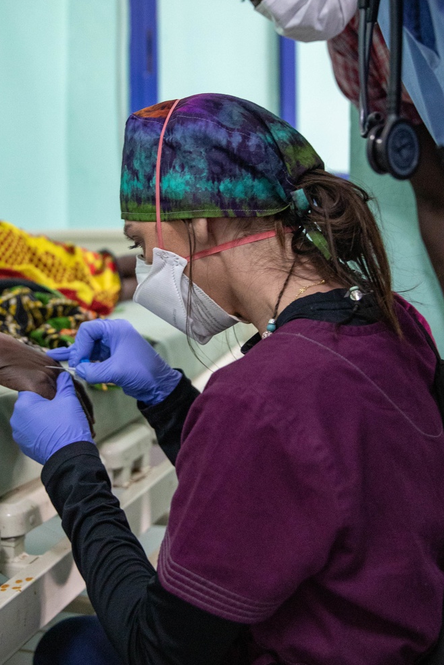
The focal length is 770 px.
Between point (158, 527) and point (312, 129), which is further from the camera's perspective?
point (312, 129)

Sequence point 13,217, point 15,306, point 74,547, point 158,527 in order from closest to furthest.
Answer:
point 74,547, point 15,306, point 158,527, point 13,217

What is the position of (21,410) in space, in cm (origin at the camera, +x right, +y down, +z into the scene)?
(-27, 11, 106)

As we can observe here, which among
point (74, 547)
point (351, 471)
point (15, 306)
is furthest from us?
point (15, 306)

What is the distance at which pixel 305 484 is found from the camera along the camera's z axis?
0.73m

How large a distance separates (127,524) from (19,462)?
1.31 feet

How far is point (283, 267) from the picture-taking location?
37.0 inches

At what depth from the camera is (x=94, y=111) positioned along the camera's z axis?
3.78 metres

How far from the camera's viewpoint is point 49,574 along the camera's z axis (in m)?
1.18

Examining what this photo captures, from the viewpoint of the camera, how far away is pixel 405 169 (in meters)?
0.71

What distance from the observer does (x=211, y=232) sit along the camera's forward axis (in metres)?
0.96

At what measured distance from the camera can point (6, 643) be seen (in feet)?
3.50

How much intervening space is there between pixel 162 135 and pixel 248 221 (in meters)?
0.15

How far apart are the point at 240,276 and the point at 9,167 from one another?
2652mm

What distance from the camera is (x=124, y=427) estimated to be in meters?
1.67

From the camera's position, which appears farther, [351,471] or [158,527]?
[158,527]

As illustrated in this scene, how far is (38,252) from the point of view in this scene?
207cm

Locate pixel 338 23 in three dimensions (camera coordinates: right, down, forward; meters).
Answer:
(0.18, -0.48, 1.17)

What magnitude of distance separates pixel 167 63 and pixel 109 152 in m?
0.55

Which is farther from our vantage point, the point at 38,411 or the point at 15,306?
the point at 15,306

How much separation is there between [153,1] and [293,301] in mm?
3309

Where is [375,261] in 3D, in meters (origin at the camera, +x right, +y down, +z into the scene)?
(0.18, -0.08, 0.91)

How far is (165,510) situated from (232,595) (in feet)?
3.64
